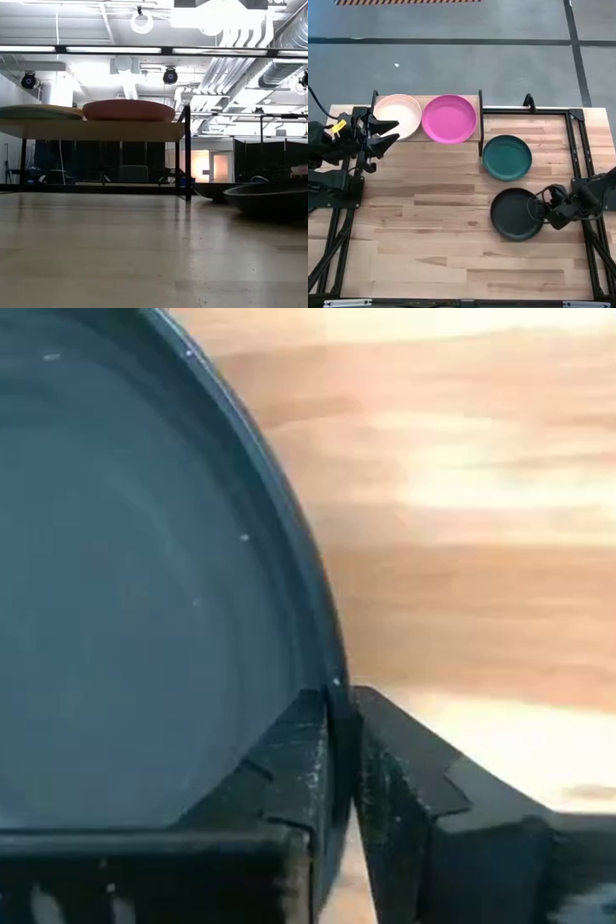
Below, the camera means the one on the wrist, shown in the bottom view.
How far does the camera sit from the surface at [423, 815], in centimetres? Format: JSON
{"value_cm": 6.3}
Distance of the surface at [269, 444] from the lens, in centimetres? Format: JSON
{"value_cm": 11.0}
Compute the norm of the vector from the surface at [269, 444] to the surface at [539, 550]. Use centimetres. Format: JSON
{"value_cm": 5.5}
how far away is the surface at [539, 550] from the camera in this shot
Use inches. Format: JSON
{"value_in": 4.0}
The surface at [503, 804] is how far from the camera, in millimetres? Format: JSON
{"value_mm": 63}
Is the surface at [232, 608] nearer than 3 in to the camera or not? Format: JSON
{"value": false}
